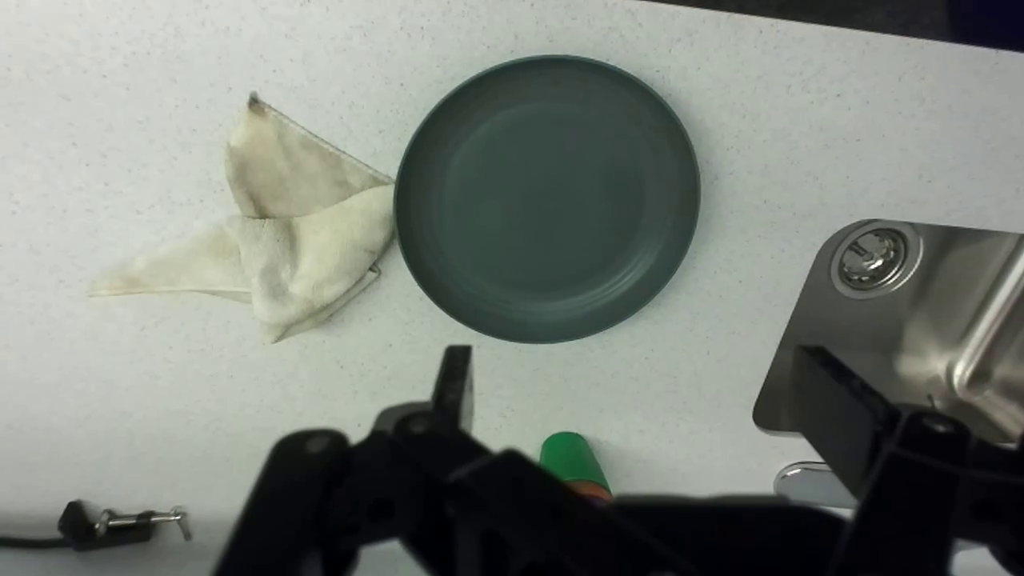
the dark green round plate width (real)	0.254 metres
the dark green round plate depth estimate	0.498 metres
